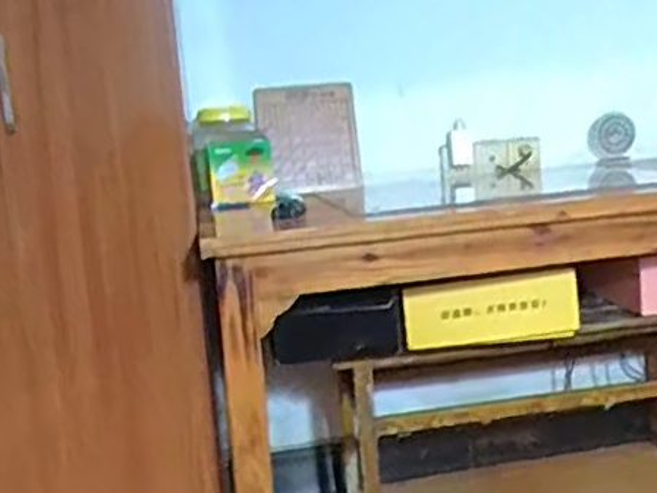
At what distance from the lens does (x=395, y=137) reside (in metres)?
1.768

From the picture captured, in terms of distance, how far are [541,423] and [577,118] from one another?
74.2 cm

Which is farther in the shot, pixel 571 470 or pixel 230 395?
pixel 571 470

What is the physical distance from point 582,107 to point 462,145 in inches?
13.98

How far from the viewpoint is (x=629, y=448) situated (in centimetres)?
190.2

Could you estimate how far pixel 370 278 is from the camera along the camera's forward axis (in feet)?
4.164

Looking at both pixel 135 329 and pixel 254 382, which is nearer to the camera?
pixel 254 382

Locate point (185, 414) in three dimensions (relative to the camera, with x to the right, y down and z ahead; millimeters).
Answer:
(-255, 300, 1473)

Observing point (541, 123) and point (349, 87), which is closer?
point (349, 87)

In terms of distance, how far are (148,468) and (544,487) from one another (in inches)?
39.43

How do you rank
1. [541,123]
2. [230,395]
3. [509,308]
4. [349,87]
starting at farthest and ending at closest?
[541,123] → [349,87] → [509,308] → [230,395]

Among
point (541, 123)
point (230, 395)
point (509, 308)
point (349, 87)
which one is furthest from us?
point (541, 123)

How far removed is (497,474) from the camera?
201.5 centimetres

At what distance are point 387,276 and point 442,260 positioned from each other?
89mm

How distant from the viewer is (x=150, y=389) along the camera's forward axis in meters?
1.467

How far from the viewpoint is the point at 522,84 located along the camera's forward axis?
1872 mm

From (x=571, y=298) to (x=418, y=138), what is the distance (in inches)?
21.27

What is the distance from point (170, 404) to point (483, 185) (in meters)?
0.833

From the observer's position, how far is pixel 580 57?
6.274ft

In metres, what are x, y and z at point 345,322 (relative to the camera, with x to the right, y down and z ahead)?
(0.029, 0.128, 1.389)

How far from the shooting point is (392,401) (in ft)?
6.156

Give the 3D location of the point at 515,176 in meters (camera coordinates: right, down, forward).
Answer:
(0.423, -0.158, 1.844)

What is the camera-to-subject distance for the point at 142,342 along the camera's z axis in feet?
4.689
